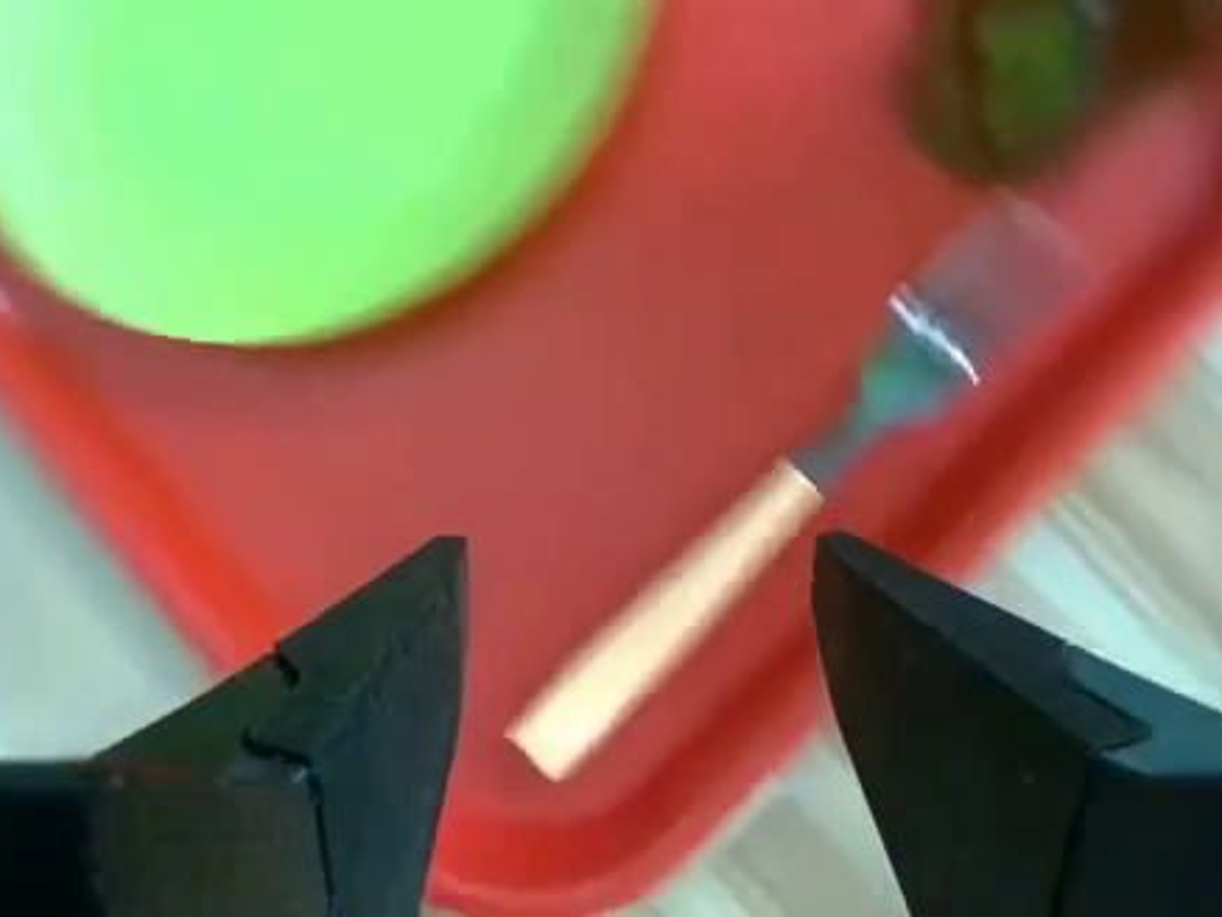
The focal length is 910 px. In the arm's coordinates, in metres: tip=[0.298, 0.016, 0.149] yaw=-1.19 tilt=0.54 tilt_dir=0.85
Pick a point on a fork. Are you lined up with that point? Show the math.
Fork: pixel (672, 610)
Going straight down, the gripper lands at: (744, 544)
Gap right in the image ≈ -0.020 m
Gap up in the image ≈ -0.019 m
Image right, in the arm's axes = (cos(yaw), sin(yaw)) = (cos(-1.19), sin(-1.19)) = (0.372, -0.928)
Image up, in the arm's axes = (-sin(yaw), cos(yaw)) = (0.928, 0.372)
Move = gap right × image right + gap up × image up = -0.020 × (0.372, -0.928) + (-0.019) × (0.928, 0.372) = (-0.025, 0.011) m
New position = tip + move = (0.298, 0.016) + (-0.025, 0.011) = (0.273, 0.027) m
Distance to move = √((-0.025)² + 0.011²) = 0.027 m
Lined up (within 0.02 m)? 0.027 ≥ 0.02, so no
